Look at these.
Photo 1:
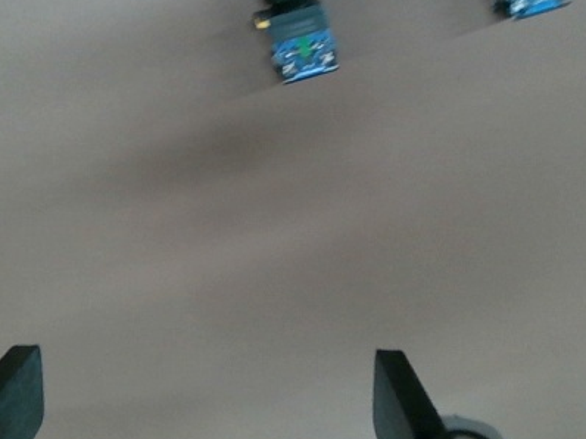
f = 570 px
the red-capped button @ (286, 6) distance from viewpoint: 31.9 cm
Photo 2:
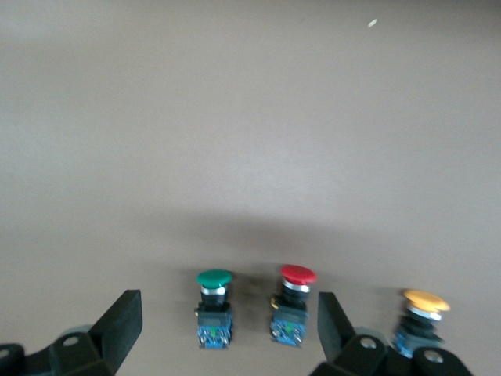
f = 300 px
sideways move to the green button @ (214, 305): Left by 2.9 cm
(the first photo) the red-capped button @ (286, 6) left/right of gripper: Right
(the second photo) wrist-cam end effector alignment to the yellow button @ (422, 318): Right by 19.0 cm, down by 9.3 cm
